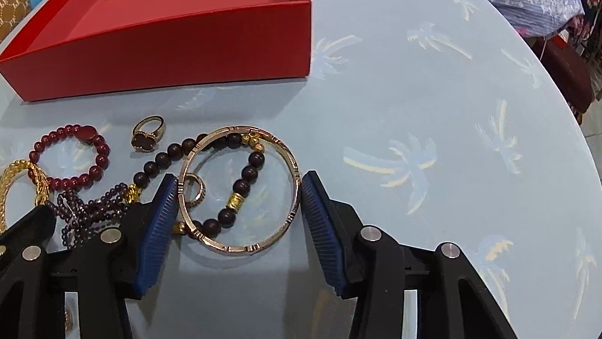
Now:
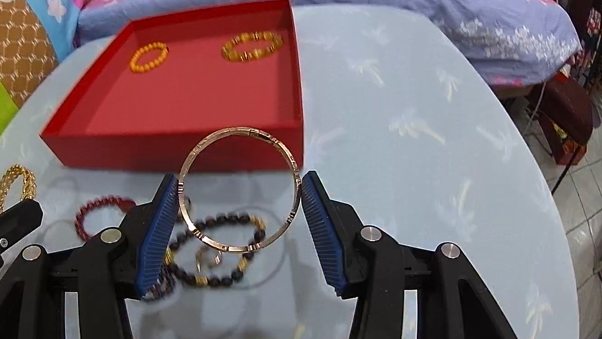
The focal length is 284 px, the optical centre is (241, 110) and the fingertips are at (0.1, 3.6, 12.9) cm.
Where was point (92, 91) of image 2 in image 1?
[59, 17]
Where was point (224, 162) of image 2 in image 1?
[210, 67]
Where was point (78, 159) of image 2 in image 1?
[39, 89]
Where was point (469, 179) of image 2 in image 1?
[504, 100]
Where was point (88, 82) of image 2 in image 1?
[55, 7]
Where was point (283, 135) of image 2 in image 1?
[284, 27]
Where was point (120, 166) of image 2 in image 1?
[86, 90]
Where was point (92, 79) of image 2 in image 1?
[61, 5]
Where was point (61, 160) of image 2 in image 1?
[21, 94]
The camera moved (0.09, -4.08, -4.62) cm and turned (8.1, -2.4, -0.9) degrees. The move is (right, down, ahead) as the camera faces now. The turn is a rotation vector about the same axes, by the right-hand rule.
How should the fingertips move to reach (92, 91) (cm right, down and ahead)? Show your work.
Match in image 1: (59, 17)
Lens distortion: too large to triangulate
Estimated depth ≈ 30.7 cm
Right of the camera ≈ -17.9 cm
Down from the camera ≈ -2.3 cm
Offset = (right, down, depth) - fingertips = (-17.9, -2.3, 30.7) - (0.1, 3.6, 12.9) = (-18.0, -5.9, 17.8) cm
Would closing now pinch that exact spot? no
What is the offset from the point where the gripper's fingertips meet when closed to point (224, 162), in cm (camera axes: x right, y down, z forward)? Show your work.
Match in image 1: (210, 67)
Lens distortion: small
Without the rotation = (210, 67) rotated by (-8.1, 2.4, 0.9) degrees = (223, 107)
Shift in y = 107 - 162 = -55 px
Pixels from centre = 107 - 110 = -3 px
Depth = (focal length × move down - pixels from centre × move ahead) / shift = (284 × (-4.08) - (-3) × (-4.62)) / (-55) = (-1158.72 - 13.86) / (-55) = -1172.58 / (-55) = 21.3 cm
Right of the camera = (x - centre x) × depth / focal length = (224 - 241) × 21.3 / 284 = -1.3 cm
Down from the camera = (y - centre y) × depth / focal length = (162 - 110) × 21.3 / 284 = 3.9 cm
Offset = (right, down, depth) - fingertips = (-1.3, 3.9, 21.3) - (0.1, 3.6, 12.9) = (-1.4, 0.3, 8.4) cm
Would closing now pinch that exact spot? no
